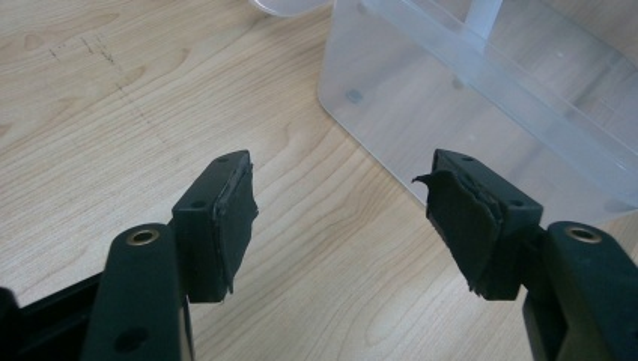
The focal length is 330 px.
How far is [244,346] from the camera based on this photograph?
0.515ft

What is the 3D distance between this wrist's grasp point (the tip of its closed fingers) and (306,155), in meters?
0.107

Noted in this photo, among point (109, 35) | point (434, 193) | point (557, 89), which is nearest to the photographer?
point (434, 193)

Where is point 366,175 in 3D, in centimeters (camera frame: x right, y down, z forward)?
(3.1, -0.3, 21.4)

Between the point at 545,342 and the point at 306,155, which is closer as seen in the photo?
the point at 545,342

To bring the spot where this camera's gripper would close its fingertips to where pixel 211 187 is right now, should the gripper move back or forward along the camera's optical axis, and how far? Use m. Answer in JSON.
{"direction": "back", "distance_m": 0.023}

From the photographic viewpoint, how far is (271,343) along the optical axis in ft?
0.524

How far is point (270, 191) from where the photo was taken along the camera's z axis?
19.7 centimetres

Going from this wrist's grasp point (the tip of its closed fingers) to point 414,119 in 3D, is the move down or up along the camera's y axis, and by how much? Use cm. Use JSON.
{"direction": "up", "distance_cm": 2.8}

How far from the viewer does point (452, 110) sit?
154 mm

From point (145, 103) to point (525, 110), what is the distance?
213 millimetres

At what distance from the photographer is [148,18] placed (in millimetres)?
247

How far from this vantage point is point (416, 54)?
0.152 meters

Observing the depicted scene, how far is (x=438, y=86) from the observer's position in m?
0.152

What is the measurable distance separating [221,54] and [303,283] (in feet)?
0.575

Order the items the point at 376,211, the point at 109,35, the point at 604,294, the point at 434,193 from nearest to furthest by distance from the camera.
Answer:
the point at 604,294, the point at 434,193, the point at 376,211, the point at 109,35

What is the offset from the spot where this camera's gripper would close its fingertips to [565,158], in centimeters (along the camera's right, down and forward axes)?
(8.8, -0.4, 1.5)

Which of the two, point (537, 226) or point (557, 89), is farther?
point (557, 89)

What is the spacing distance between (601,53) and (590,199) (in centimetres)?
29.5

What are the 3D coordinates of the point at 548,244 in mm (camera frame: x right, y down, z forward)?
(48, 13, 68)

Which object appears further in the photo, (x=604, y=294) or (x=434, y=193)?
(x=434, y=193)

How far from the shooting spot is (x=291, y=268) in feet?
0.585

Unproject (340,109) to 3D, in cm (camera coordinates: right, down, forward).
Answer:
(1.4, -4.8, 21.8)

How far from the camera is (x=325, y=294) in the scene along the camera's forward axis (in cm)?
17.5

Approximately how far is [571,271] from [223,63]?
23.7cm

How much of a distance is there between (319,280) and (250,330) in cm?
4.3

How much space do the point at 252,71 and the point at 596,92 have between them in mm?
308
